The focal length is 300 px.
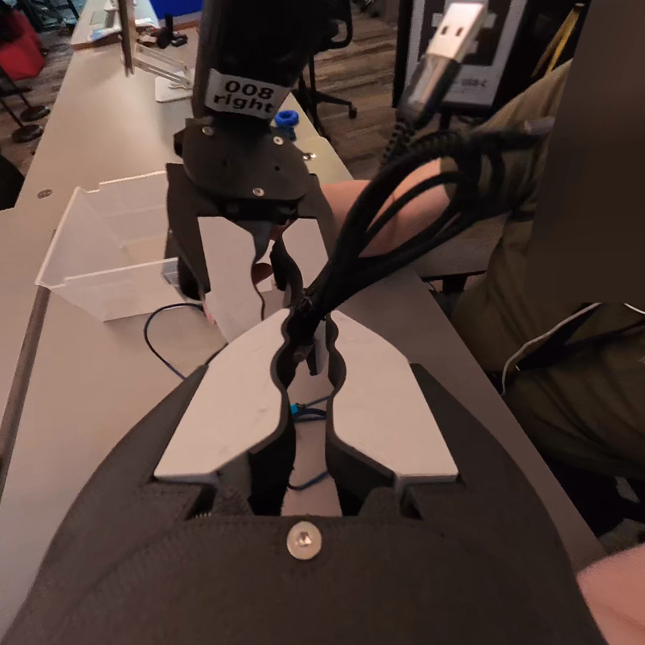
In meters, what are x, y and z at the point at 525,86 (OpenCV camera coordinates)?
(0.837, -0.972, 1.298)

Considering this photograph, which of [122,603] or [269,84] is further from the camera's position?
[269,84]

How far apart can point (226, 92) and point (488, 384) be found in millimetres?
377

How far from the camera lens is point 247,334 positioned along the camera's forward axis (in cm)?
10.8

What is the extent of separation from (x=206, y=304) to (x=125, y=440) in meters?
0.088

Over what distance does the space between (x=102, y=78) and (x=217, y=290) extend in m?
1.531

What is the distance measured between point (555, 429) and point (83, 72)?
1.821 meters

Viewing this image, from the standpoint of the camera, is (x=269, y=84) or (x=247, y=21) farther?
(x=269, y=84)

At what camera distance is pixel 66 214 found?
0.430 m

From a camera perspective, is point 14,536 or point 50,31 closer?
point 14,536

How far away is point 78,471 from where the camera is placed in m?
0.325

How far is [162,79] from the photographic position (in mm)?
1061

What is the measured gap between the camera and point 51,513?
30.1cm

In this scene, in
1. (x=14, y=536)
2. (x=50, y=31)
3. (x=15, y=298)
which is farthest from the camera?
(x=50, y=31)

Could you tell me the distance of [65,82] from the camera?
1.113 metres

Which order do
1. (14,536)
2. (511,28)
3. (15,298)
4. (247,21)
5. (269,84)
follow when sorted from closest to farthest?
(247,21), (269,84), (14,536), (15,298), (511,28)

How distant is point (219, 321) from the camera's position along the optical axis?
0.477 ft

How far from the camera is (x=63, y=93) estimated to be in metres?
1.061

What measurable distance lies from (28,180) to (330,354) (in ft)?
3.467

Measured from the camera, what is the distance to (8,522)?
0.979 ft

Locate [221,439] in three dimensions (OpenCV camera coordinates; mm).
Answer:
(-24, 28, 69)

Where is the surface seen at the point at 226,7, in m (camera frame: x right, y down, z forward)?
(-0.035, -0.112, 0.110)

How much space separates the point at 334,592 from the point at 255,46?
17.7 cm
